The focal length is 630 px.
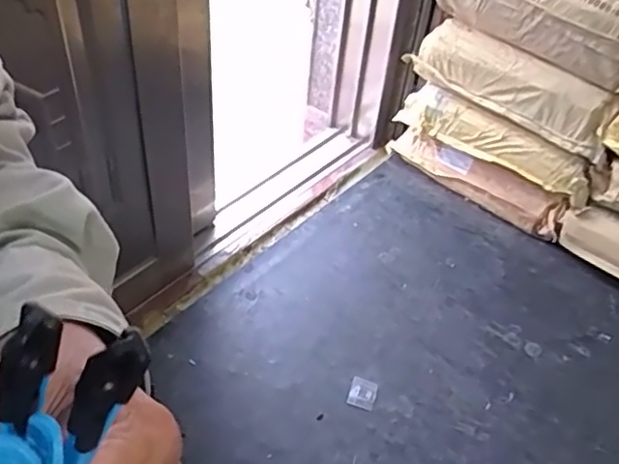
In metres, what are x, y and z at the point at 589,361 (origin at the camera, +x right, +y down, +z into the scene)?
(0.503, 0.235, 1.193)

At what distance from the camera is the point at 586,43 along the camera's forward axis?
1151 mm

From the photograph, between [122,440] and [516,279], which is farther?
[516,279]

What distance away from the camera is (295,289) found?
4.131ft

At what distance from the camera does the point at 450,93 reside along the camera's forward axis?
1.362m

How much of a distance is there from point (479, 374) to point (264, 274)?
0.450 m

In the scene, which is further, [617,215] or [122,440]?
[617,215]

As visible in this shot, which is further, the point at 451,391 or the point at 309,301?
the point at 309,301

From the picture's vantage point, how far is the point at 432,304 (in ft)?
4.103

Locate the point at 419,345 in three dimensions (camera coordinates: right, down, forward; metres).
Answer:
(0.199, 0.209, 1.179)

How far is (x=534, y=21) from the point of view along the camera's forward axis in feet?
3.924

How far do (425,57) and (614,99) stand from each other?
1.184 ft

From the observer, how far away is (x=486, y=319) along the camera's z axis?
1241 mm

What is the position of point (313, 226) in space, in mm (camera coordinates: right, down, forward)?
(7, -11, 1390)

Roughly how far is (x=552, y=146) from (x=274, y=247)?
57.9 centimetres

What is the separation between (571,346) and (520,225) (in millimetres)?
296

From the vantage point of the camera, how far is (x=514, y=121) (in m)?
1.299

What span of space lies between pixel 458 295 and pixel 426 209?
0.256 meters

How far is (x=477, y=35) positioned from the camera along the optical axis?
1.301 m

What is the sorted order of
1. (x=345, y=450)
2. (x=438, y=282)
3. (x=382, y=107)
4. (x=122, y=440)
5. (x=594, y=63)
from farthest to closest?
(x=382, y=107) > (x=438, y=282) > (x=594, y=63) > (x=345, y=450) > (x=122, y=440)

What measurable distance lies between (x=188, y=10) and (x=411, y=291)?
67.8 centimetres

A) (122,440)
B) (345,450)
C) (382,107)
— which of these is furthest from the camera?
(382,107)

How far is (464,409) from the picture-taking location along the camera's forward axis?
109.3 centimetres
